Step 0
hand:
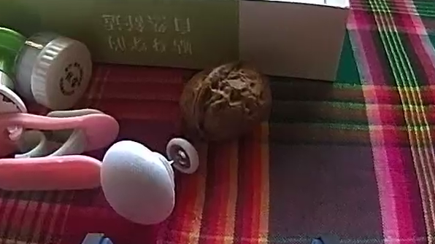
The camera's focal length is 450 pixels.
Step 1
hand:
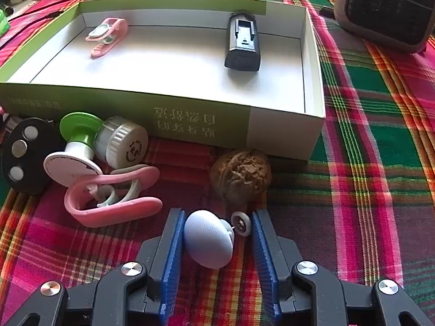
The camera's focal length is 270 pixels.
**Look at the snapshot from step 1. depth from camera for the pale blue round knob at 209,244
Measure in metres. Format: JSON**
{"estimate_m": 0.101}

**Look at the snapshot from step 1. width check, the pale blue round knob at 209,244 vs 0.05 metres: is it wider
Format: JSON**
{"estimate": false}

